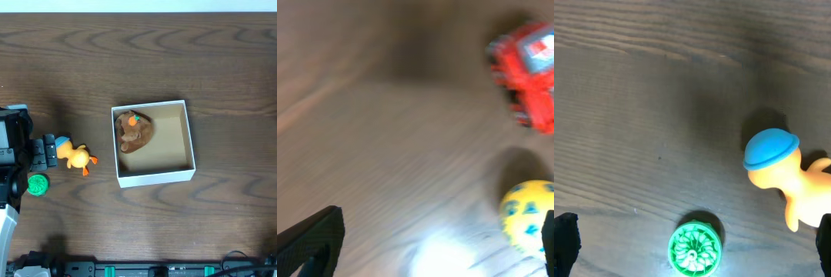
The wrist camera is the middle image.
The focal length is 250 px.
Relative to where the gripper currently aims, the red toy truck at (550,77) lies 85 mm to the right and 33 mm up.
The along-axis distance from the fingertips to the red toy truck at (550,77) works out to 123 mm.
